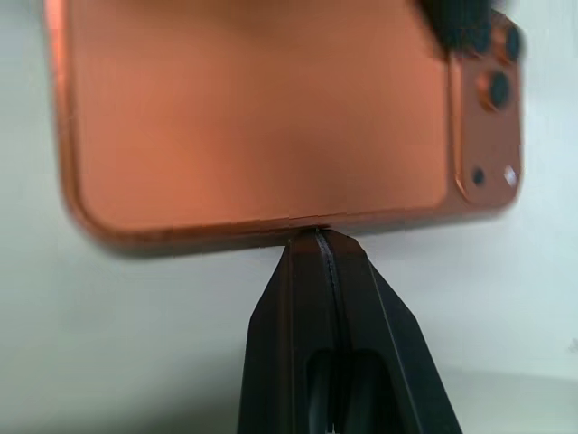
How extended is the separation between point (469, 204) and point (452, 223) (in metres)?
0.018

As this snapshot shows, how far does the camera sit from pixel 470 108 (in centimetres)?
11.3

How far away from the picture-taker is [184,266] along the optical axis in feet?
0.280

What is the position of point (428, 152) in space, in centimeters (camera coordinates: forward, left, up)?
(10.7, -4.4, 1.9)

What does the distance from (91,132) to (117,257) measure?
0.094 ft

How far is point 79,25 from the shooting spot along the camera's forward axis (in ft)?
0.226

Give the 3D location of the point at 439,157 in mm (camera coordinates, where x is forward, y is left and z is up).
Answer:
(109, -48, 18)

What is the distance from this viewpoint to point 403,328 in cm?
6.2

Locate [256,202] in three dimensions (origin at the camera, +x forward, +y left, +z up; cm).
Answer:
(8.4, 0.6, 0.3)

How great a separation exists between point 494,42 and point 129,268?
5.07 inches

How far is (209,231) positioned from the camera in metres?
0.082

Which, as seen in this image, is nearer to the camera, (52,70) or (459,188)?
(52,70)

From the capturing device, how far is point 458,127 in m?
0.111

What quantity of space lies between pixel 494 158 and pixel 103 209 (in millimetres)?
118

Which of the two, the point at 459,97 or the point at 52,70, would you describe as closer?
the point at 52,70

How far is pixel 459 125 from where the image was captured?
111 mm

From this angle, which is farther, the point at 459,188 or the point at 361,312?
the point at 459,188

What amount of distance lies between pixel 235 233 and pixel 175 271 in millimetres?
18

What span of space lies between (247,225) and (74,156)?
3.8 cm

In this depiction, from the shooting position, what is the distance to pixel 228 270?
3.49 inches

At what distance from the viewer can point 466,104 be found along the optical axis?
0.367ft
